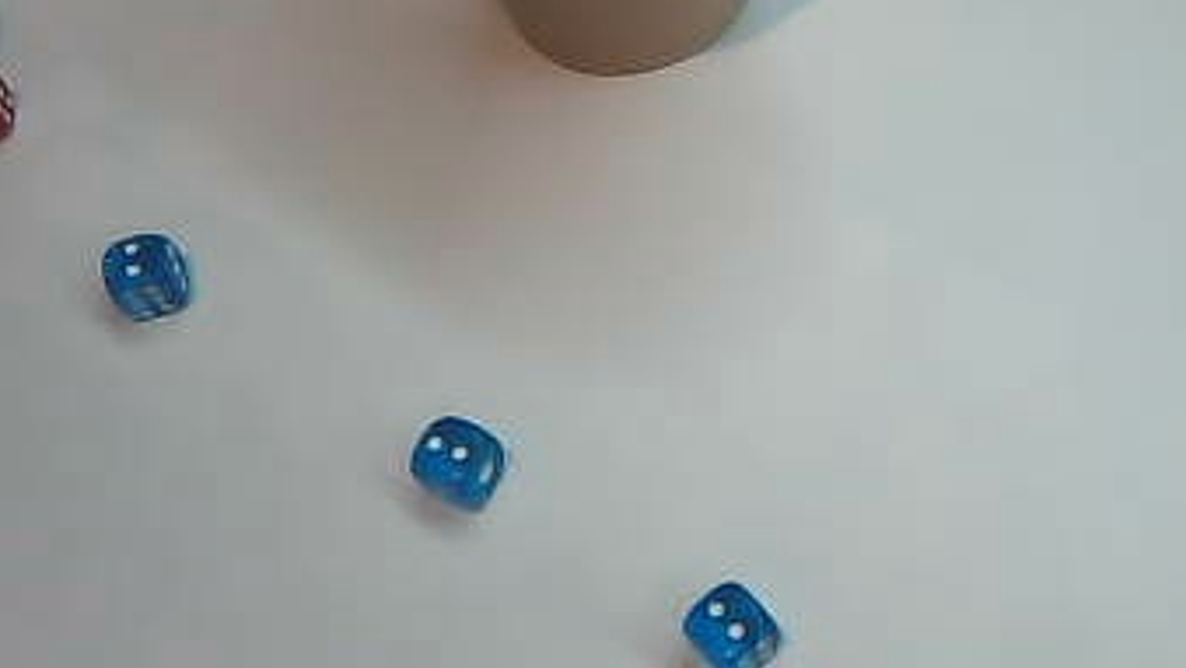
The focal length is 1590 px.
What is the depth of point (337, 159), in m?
0.312
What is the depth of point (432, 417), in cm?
28.0
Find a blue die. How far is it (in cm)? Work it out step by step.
Position in the image: (725, 624)
Edge pixels: (701, 599), (765, 664)
Apparent span = sqrt((765 - 701)^2 + (664 - 599)^2) = 91 px
Actual span ≈ 1.4 cm
Distance = focal length * actual span / apparent span = 1590 * 1.4 / 91 = 24.5 cm
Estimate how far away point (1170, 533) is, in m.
0.255
